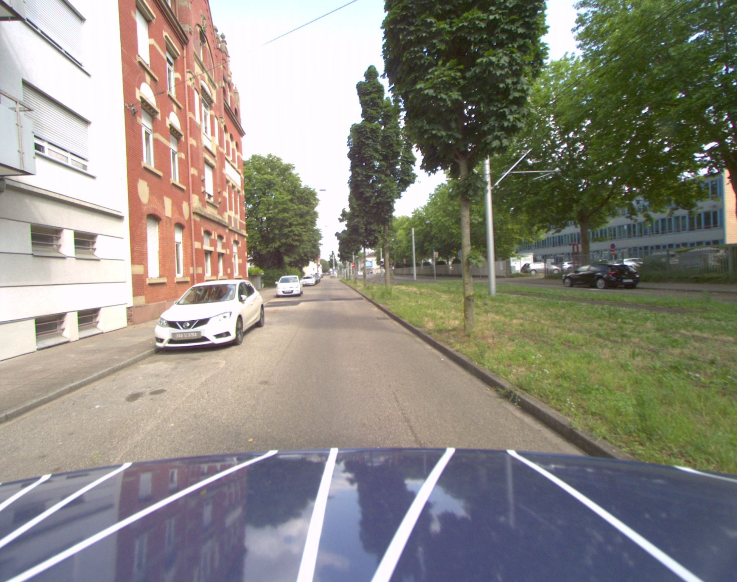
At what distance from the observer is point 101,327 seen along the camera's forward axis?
898cm

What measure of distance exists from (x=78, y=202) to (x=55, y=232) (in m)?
1.18

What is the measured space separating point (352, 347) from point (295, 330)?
293cm

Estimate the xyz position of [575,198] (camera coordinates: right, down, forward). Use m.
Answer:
(16.61, -7.60, 29.69)

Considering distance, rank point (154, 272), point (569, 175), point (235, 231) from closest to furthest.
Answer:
1. point (154, 272)
2. point (235, 231)
3. point (569, 175)

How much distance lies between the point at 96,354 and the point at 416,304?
11494 mm

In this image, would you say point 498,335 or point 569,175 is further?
point 569,175

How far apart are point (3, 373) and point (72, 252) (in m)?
3.53

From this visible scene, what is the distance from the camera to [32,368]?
240 inches

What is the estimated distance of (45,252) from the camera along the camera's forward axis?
7.31 meters

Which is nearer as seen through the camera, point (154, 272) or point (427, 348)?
point (427, 348)

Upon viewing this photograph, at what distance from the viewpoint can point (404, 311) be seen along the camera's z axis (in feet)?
42.9

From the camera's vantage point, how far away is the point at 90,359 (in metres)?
6.76

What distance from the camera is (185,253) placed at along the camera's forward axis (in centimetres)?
1469

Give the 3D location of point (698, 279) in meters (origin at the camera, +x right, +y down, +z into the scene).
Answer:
(17.33, -0.66, 20.27)

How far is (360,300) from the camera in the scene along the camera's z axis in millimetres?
19370

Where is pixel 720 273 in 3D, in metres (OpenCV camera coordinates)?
(18.45, -1.00, 20.30)

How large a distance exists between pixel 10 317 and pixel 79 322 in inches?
79.6

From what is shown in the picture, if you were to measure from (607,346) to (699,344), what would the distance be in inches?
59.1

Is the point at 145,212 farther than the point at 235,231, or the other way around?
the point at 235,231

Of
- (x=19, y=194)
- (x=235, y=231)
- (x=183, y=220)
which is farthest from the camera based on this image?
(x=235, y=231)

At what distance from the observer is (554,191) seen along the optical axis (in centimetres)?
2880

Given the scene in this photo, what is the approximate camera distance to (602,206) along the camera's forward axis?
94.9 ft
